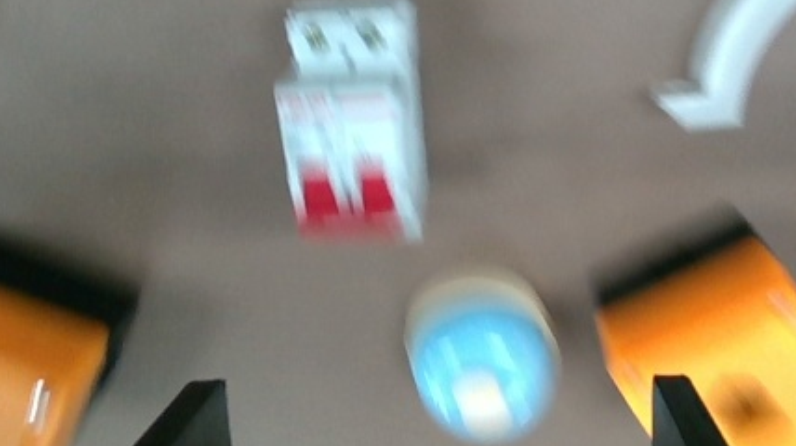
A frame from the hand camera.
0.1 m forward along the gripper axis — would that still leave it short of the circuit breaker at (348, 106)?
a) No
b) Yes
a
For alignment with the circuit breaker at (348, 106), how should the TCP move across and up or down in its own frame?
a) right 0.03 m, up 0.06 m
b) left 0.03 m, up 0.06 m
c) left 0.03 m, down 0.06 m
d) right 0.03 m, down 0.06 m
b
